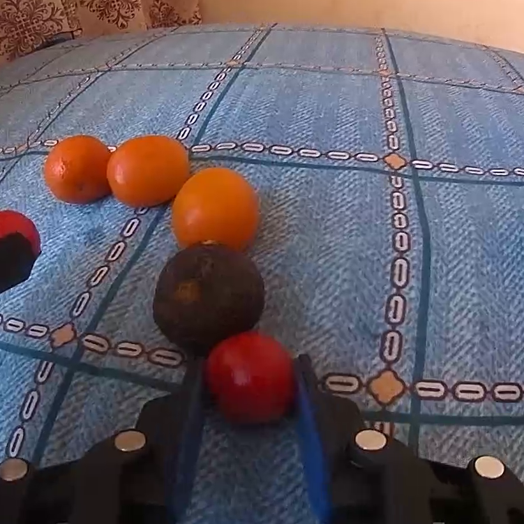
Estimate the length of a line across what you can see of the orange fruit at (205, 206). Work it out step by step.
True size: about 3.4 cm
Endpoints: (173, 205), (258, 210)
Apparent size = sqrt((258 - 173)^2 + (210 - 205)^2) = 85 px
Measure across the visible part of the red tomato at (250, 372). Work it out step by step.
True size: about 2.8 cm
Endpoints: (250, 332), (250, 423)
Apparent size = 423 - 332 = 91 px
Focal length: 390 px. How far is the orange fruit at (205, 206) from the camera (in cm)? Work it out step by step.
Depth = focal length * true size / apparent size = 390 * 3.4 / 85 = 15.6 cm
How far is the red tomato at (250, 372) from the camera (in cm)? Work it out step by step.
Depth = focal length * true size / apparent size = 390 * 2.8 / 91 = 12.0 cm
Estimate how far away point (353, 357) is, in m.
0.132
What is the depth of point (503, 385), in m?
0.115
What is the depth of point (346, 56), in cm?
30.0
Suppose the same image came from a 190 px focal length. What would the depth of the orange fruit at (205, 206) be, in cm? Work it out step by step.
Depth = focal length * true size / apparent size = 190 * 3.4 / 85 = 7.6 cm
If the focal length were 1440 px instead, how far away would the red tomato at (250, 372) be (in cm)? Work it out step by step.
Depth = focal length * true size / apparent size = 1440 * 2.8 / 91 = 44.3 cm
